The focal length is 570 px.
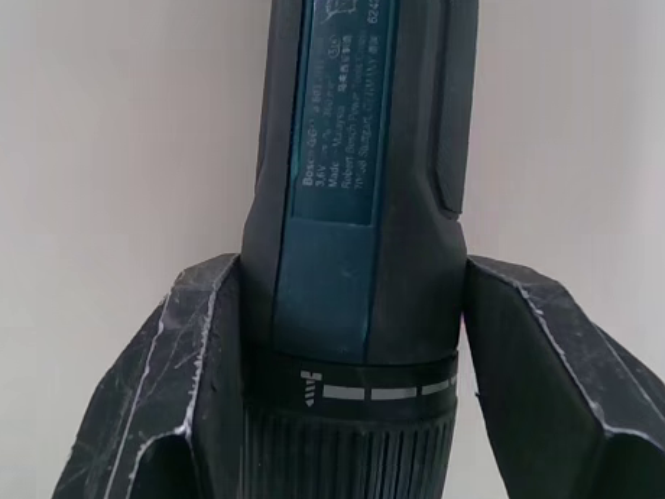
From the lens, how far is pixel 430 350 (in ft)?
0.280

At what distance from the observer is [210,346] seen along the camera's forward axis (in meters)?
0.072

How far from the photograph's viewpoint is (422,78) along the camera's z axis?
7.8 cm

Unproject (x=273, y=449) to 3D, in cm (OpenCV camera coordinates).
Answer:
(-0.9, 3.0, 8.9)

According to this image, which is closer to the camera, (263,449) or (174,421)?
(174,421)

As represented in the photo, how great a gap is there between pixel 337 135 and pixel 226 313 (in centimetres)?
3.0

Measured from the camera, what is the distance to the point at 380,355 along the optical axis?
3.26 inches

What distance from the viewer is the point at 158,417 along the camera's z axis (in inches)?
2.41

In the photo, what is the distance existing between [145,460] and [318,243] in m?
0.036

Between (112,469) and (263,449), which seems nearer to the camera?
(112,469)

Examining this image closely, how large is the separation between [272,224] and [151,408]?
3.1cm

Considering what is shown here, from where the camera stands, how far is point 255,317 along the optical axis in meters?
0.085

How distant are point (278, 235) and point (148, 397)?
2.9 cm

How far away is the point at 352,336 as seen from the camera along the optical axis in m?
0.082

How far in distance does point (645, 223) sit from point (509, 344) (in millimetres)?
59

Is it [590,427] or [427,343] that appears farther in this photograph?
[427,343]

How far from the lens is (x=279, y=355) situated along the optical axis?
0.278 feet

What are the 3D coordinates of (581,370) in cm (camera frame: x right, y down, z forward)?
(2.8, 1.4, 6.6)

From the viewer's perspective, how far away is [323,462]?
8.7 centimetres

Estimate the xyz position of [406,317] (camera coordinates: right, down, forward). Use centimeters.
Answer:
(1.1, 0.9, 8.2)
